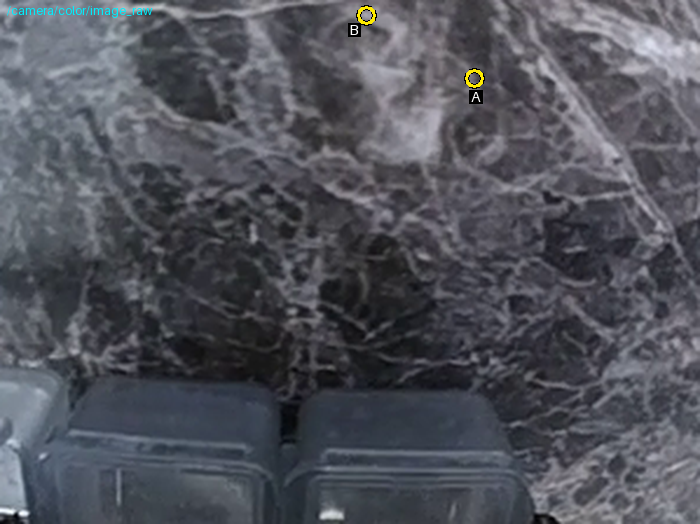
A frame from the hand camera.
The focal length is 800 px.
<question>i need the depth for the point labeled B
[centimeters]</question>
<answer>9.2</answer>
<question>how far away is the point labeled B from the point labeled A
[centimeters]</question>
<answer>1.5</answer>
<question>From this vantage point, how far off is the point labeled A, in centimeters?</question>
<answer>9.5</answer>
